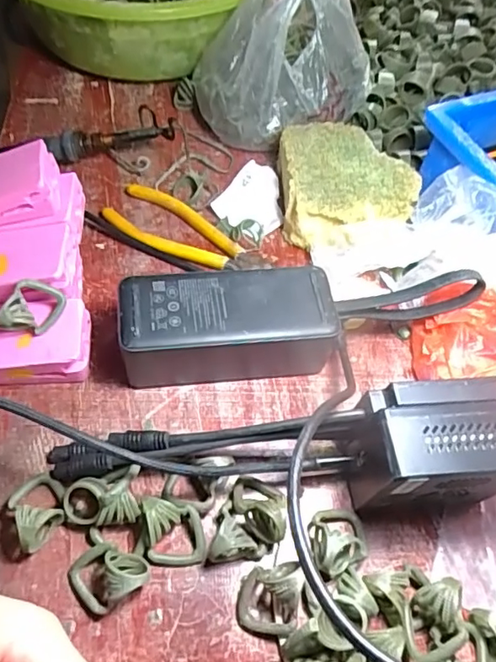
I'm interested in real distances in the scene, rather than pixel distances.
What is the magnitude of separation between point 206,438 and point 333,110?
1.027ft

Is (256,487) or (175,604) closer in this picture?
(175,604)

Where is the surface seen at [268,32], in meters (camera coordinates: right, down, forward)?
(0.015, -0.231, 0.425)

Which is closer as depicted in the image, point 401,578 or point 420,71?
point 401,578

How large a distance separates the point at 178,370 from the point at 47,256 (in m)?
0.11

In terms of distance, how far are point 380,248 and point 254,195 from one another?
11.4 cm

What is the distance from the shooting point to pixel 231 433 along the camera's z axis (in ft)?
0.98

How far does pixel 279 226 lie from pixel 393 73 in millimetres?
220

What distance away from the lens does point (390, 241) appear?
1.322ft

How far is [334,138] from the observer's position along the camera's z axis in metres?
0.44

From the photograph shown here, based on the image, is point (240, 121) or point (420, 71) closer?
point (240, 121)

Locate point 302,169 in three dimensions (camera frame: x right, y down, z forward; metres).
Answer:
(0.041, -0.122, 0.419)

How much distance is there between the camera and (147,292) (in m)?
0.33

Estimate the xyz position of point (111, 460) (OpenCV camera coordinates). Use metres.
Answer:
(-0.075, 0.071, 0.302)

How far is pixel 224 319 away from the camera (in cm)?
32.5

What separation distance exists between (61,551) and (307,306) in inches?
7.71

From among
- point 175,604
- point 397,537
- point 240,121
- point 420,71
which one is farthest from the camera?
point 420,71

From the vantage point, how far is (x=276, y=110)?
0.45 meters

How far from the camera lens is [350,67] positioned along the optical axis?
47.3 centimetres

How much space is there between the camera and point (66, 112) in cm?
48.9

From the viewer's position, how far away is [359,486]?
329 mm

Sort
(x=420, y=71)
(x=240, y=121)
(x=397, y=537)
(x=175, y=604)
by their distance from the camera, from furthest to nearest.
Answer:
1. (x=420, y=71)
2. (x=240, y=121)
3. (x=397, y=537)
4. (x=175, y=604)

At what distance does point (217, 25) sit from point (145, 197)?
0.17m
